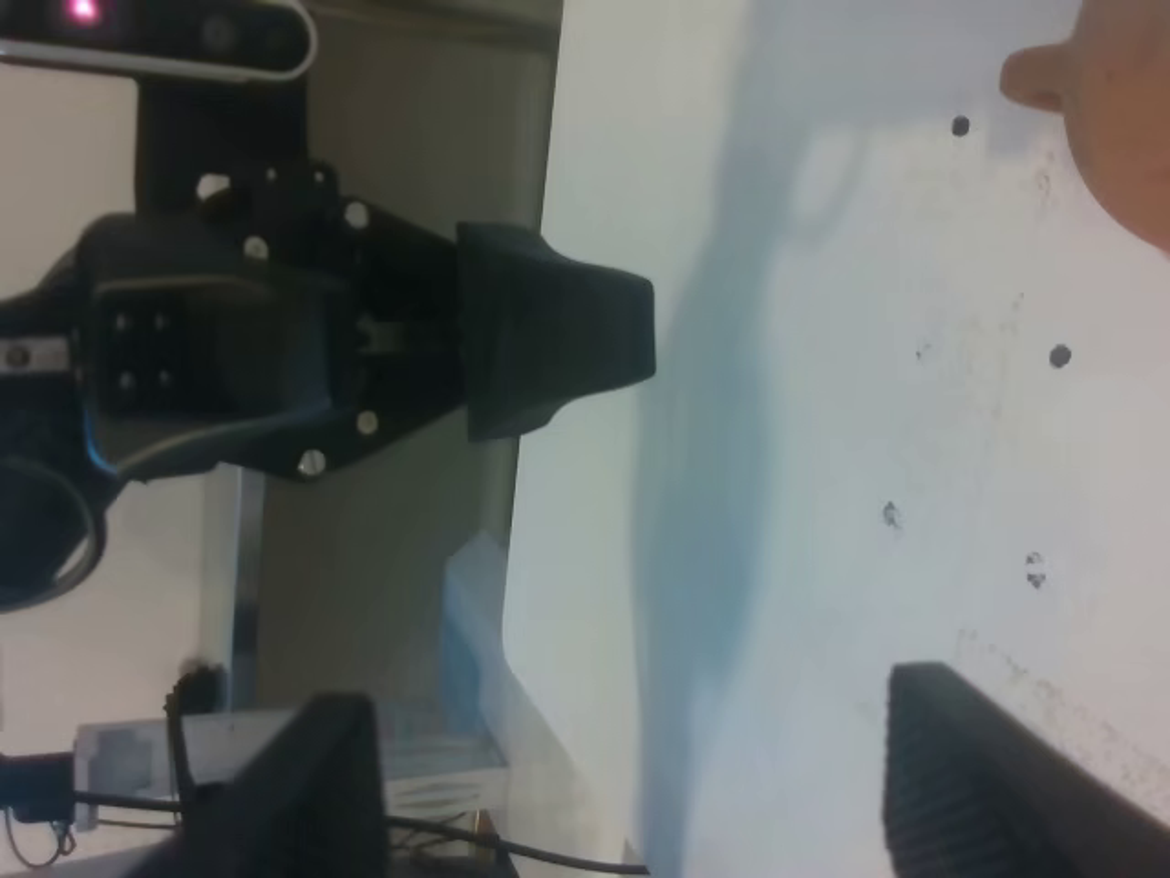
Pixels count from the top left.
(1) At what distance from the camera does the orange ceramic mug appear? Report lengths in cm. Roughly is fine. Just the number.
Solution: 27
